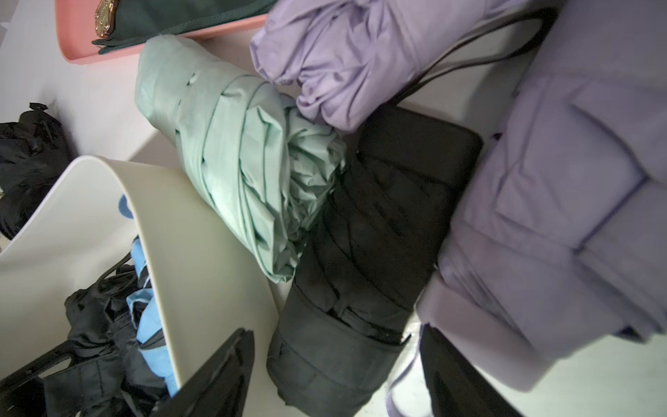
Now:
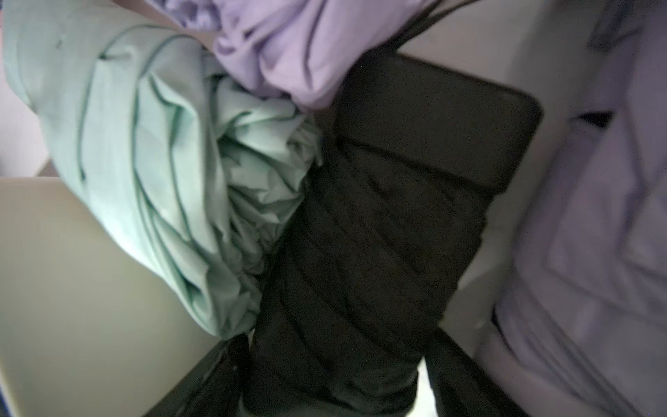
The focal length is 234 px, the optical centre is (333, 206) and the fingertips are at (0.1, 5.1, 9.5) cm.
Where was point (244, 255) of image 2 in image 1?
[291, 221]
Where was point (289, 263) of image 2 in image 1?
[319, 228]
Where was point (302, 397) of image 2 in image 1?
[318, 313]
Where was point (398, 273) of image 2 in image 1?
[390, 232]
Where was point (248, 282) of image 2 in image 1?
[289, 244]
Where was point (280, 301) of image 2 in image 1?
[311, 254]
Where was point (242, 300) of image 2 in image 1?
[285, 255]
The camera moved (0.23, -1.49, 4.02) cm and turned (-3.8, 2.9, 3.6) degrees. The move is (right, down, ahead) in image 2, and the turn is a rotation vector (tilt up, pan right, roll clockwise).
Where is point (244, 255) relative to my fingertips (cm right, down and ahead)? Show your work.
In image 1: (291, 221)
Lens distortion: small
Corrected for the turn = (291, 221) rotated by (3.8, -2.9, -3.6) degrees = (279, 209)
Disparity in y = 209 - 255 = -46 px
Pixels from centre = 209 - 206 = 3 px
Depth = (focal length · move down - pixels from centre · move ahead) / disparity = (234 · (-1.49) - 3 · 4.02) / (-46) = (-348.66 - 12.06) / (-46) = -360.72 / (-46) = 7.8 cm
Right of the camera = (x - centre x) · depth / focal length = (244 - 333) · 7.8 / 234 = -3.0 cm
Down from the camera = (y - centre y) · depth / focal length = (255 - 206) · 7.8 / 234 = 1.6 cm
From the fingertips = (right, down, depth) - fingertips = (-3.0, 1.6, 7.8) - (0.1, 5.1, 9.5) = (-3.1, -3.5, -1.7) cm
Between the fingers? no
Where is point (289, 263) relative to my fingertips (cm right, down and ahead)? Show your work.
In image 1: (319, 228)
Lens distortion: small
Corrected for the turn = (319, 228) rotated by (3.8, -2.9, -3.6) degrees = (308, 214)
Disparity in y = 214 - 263 = -49 px
Pixels from centre = 214 - 206 = 8 px
Depth = (focal length · move down - pixels from centre · move ahead) / disparity = (234 · (-1.49) - 8 · 4.02) / (-49) = (-348.66 - 32.16) / (-49) = -380.82 / (-49) = 7.8 cm
Right of the camera = (x - centre x) · depth / focal length = (289 - 333) · 7.8 / 234 = -1.5 cm
Down from the camera = (y - centre y) · depth / focal length = (263 - 206) · 7.8 / 234 = 1.9 cm
From the fingertips = (right, down, depth) - fingertips = (-1.5, 1.9, 7.8) - (0.1, 5.1, 9.5) = (-1.6, -3.2, -1.7) cm
Between the fingers? no
